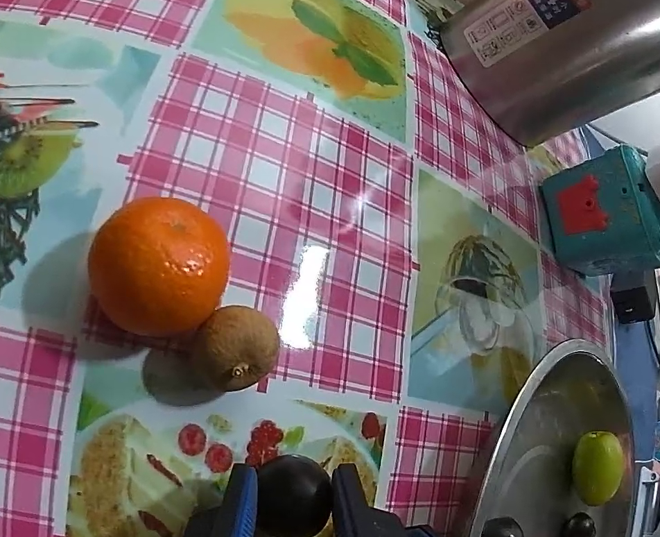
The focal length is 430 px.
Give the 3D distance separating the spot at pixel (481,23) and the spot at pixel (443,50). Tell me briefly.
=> 4 centimetres or so.
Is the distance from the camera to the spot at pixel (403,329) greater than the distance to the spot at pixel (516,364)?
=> No
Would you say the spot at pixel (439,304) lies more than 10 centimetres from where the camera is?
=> Yes
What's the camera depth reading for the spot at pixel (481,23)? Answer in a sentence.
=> The camera is 25 centimetres from the spot at pixel (481,23).
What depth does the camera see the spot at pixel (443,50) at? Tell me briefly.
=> Roughly 28 centimetres.
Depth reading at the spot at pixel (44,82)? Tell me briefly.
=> 12 centimetres.
